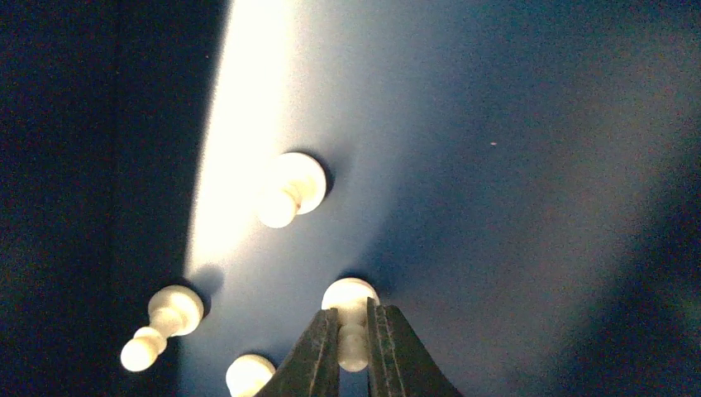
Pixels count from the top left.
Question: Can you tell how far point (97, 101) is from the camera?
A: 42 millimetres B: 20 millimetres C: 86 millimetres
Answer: C

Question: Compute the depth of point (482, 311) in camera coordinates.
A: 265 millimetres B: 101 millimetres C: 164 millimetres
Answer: B

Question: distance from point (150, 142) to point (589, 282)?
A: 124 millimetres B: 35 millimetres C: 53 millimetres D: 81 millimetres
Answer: A

